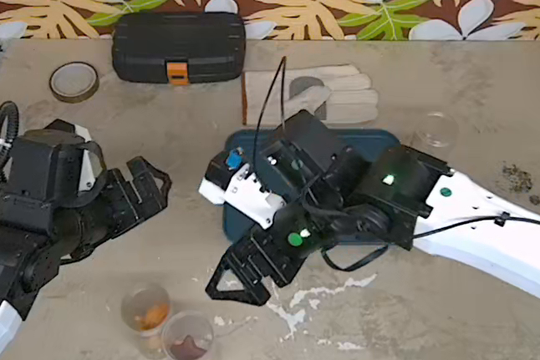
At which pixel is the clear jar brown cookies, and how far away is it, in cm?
(192, 347), 79.4 cm
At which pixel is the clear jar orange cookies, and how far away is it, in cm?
(147, 311), 82.5 cm
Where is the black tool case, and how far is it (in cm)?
(185, 48), 115.1 cm
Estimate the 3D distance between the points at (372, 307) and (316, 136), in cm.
43.8
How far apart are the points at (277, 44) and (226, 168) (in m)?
0.62
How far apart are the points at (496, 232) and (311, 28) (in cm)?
80.5
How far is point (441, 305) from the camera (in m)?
0.90
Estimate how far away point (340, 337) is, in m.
0.88
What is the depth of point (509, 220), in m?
0.49
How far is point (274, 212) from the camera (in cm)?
65.6
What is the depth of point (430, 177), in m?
0.53
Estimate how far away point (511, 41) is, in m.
1.27
